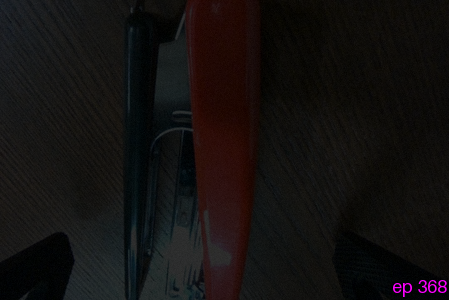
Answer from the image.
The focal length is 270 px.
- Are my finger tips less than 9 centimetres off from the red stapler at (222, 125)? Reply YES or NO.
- YES
